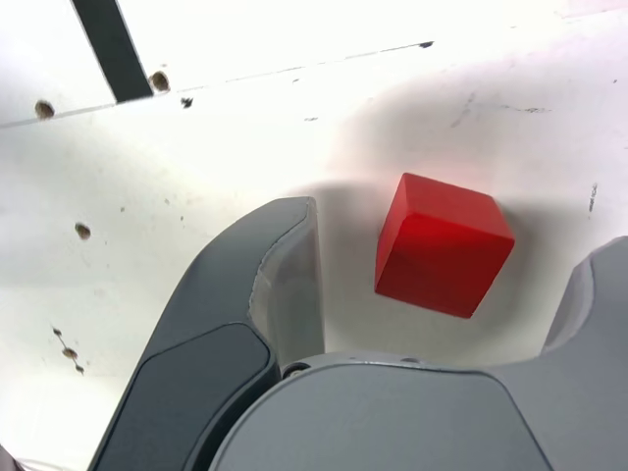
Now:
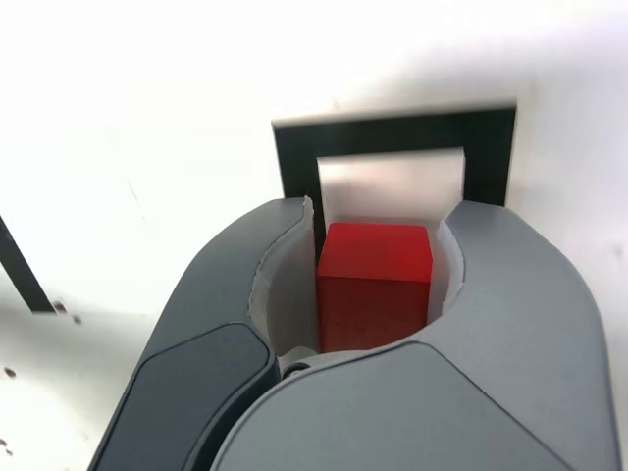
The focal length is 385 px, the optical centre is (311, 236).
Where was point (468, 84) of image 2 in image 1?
out of view
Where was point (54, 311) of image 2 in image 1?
[151, 93]
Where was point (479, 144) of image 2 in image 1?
out of view
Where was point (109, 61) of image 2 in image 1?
out of view
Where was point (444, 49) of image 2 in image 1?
out of view
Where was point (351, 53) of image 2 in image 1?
out of view
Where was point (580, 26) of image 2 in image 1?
out of view
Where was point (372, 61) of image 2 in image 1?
out of view
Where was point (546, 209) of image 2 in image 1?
out of view
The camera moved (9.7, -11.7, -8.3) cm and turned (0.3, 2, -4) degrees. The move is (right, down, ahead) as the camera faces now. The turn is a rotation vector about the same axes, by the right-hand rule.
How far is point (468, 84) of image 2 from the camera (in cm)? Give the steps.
Same point in image 1: out of view, so can't triangulate
Depth by eye ≈ 14.4 cm
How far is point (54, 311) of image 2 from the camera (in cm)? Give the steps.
Same point in image 1: (151, 93)
Lens distortion: small
With the camera's turn undone = (151, 93) rotated by (-0.3, -2, 4) degrees = (146, 82)
Parallax in y = 82 - 311 = -229 px
Pixels from centre = 82 - 236 = -154 px
Depth = (focal length × move down - pixels from centre × move ahead) / parallax = (385 × (-11.7) - (-154) × (-8.3)) / (-229) = (-4504.5 - 1278.2) / (-229) = -5782.7 / (-229) = 25.3 cm
